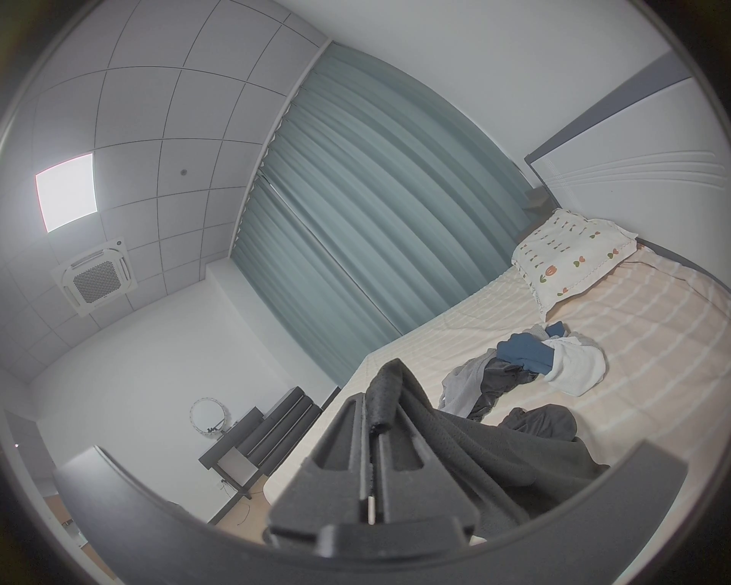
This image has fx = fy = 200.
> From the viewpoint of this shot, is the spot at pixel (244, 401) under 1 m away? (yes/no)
No.
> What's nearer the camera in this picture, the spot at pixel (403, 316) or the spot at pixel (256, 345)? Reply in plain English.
The spot at pixel (403, 316), by the look of it.
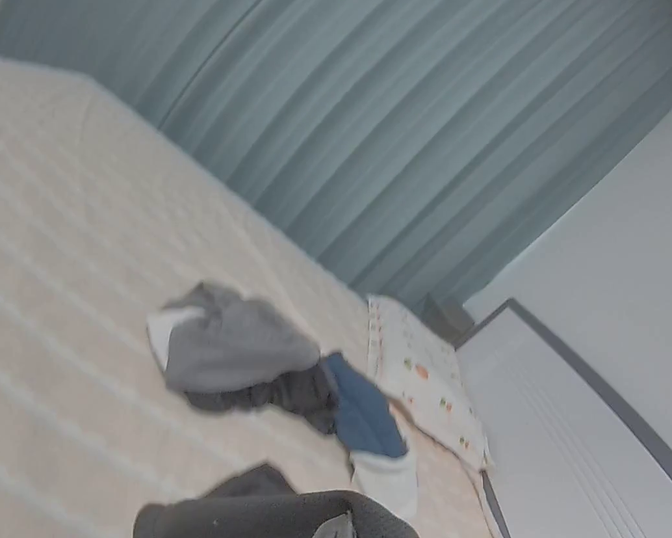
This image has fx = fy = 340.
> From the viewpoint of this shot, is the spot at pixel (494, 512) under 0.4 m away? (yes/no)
No.
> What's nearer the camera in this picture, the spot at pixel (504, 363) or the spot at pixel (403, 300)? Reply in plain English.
The spot at pixel (504, 363), by the look of it.
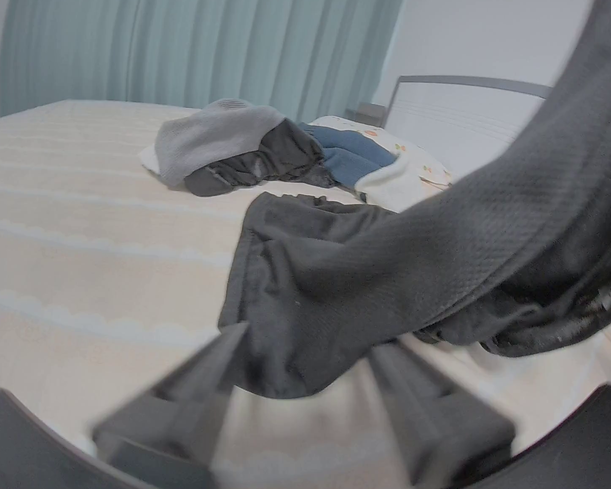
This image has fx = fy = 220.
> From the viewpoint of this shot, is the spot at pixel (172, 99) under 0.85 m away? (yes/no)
No.
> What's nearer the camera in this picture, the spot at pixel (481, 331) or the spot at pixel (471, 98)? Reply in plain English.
The spot at pixel (481, 331), by the look of it.
